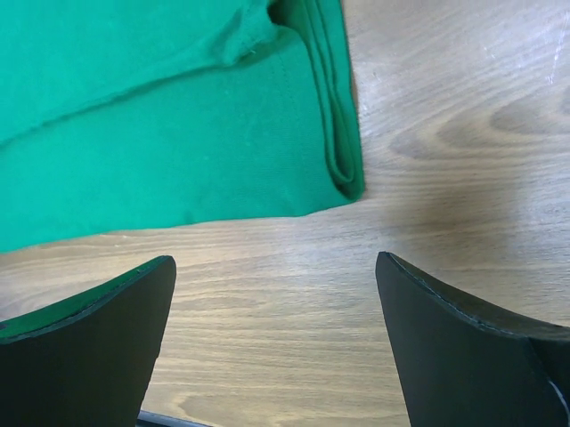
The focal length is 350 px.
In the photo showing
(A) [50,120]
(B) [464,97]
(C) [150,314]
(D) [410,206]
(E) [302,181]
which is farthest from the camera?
(A) [50,120]

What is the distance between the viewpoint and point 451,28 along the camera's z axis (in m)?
0.140

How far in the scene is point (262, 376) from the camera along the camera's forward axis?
0.248 meters

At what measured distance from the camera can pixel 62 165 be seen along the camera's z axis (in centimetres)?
29.4

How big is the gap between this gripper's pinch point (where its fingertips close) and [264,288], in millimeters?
81

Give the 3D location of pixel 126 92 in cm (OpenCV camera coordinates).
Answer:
(-10.9, -8.3, 23.6)

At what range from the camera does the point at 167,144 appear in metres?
0.230

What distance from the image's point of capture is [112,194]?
27.2 centimetres

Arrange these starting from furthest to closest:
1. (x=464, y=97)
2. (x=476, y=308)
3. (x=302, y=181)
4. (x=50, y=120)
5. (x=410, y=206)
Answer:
(x=50, y=120) > (x=302, y=181) > (x=410, y=206) > (x=464, y=97) > (x=476, y=308)

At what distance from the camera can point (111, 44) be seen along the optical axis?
231mm

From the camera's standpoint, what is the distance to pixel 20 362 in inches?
2.49

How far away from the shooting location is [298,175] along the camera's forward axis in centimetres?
19.1

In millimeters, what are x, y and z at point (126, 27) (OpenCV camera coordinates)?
(-102, -120, 222)

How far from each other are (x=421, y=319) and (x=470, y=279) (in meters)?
0.080

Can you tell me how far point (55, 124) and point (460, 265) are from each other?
31.0 cm

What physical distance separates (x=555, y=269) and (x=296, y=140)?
13.0 centimetres

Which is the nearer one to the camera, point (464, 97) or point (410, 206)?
point (464, 97)

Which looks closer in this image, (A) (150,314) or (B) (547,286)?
(A) (150,314)

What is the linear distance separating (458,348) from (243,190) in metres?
0.155

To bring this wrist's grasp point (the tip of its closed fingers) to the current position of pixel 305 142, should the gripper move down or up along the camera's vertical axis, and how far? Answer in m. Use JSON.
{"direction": "up", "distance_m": 0.057}

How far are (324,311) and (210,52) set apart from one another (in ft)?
0.534

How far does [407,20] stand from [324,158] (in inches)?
2.76

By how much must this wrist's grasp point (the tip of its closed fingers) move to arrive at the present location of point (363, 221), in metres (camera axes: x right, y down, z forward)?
(0.045, -0.017, 0.032)

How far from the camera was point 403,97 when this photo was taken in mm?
156

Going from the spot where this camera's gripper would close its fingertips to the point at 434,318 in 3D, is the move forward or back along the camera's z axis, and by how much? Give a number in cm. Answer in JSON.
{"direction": "back", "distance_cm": 5.8}

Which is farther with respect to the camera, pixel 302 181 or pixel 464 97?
pixel 302 181

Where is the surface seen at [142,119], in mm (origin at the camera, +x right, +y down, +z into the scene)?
(-97, -65, 236)
